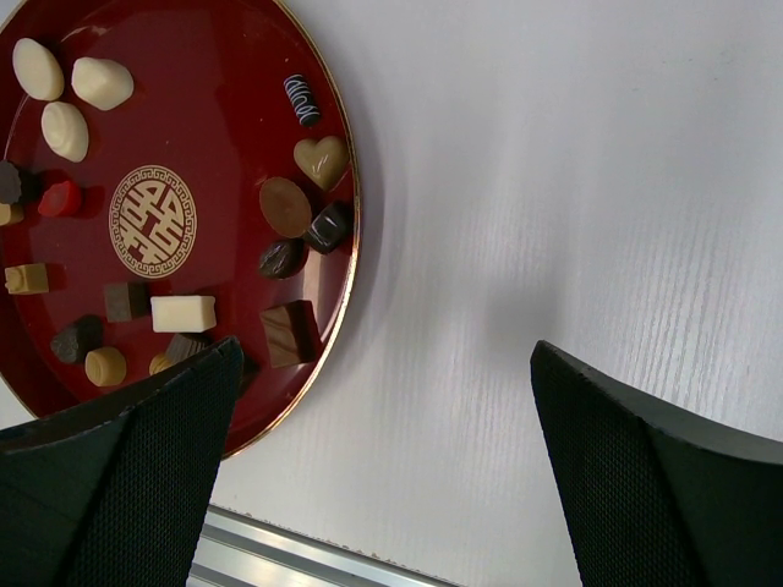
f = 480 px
Suppose the image is rotated so its left edge becomes the top edge. Would the tan round chocolate at (286, 208) be above or below the small dark chocolate at (82, 336)?
below
Does the red plate at (208, 116) come after or before the image centre in a left-to-right scan?
before
Suppose the picture is rotated 180 degrees. Which side of the gripper would the small dark chocolate at (82, 336) then be on, left or right?
right
If this photo were printed on thin paper and viewed from the back against a light, which side would the red plate at (208, 116) be on, right or left?
right
If the gripper moved left, as seen from its wrist camera, would that carry it toward the tan round chocolate at (286, 208)?
yes
